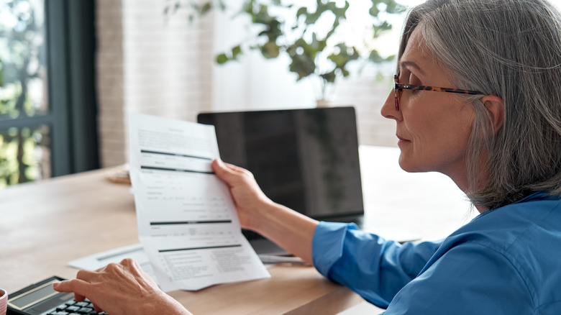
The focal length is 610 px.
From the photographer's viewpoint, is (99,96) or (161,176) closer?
(161,176)

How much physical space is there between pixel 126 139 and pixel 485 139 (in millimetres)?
2842

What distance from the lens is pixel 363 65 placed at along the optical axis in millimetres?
2105

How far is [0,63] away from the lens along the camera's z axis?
3084 millimetres

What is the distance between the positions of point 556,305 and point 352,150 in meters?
0.86

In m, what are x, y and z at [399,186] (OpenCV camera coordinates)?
(0.38, 0.09, 1.96)

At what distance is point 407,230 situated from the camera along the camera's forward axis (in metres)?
1.48

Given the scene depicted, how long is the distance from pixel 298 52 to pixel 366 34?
325 mm

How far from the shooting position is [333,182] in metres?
1.54

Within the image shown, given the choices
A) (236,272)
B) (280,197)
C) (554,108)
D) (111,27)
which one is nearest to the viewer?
(554,108)

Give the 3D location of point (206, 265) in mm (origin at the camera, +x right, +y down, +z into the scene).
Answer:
(-141, 204, 1148)

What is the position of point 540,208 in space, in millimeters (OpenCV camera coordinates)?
(356, 70, 832)

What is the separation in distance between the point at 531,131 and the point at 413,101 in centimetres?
19

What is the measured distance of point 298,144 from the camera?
1529 millimetres

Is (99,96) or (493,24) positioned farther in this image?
(99,96)

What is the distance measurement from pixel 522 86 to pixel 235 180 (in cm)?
64

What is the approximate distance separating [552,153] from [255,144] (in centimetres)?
75

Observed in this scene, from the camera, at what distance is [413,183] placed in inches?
78.7

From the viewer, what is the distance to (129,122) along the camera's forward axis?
1.18 meters

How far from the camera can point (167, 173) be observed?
120 cm

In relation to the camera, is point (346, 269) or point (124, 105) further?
point (124, 105)

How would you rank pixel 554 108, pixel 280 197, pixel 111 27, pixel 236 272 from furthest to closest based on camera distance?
pixel 111 27, pixel 280 197, pixel 236 272, pixel 554 108

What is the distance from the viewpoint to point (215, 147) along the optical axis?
4.30 feet
